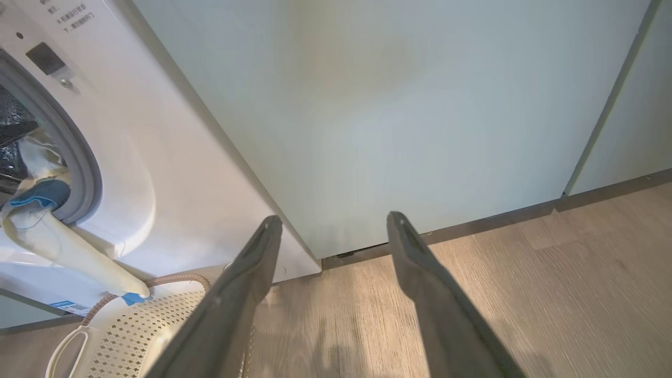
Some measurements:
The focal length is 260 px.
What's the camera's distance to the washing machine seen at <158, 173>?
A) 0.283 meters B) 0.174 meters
A
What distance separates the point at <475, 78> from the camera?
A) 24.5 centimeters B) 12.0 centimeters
A
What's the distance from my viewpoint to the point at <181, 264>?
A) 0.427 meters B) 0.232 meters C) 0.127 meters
A
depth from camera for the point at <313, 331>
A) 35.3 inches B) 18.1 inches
B
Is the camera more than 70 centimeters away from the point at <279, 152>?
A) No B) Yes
A
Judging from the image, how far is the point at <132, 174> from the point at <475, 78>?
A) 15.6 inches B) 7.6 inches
A
